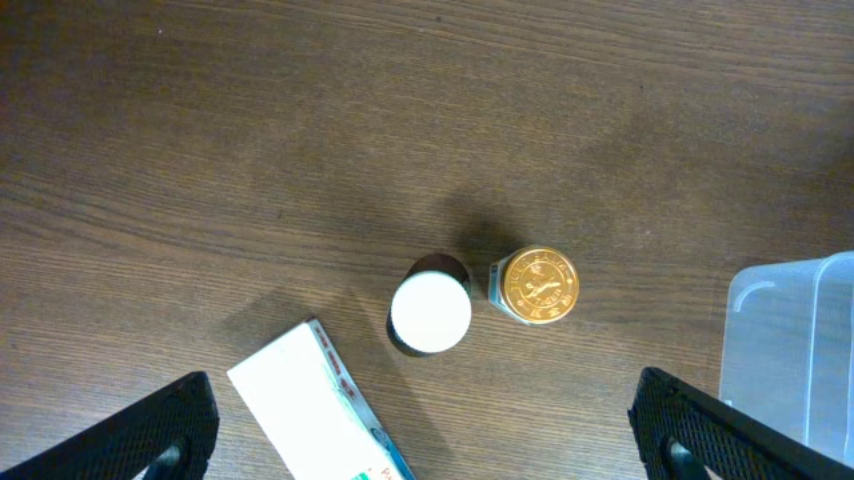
the white cap, width ~3 cm
Identify whichever of the gold-lidded jar and the white cap lies farther from the camera. the gold-lidded jar
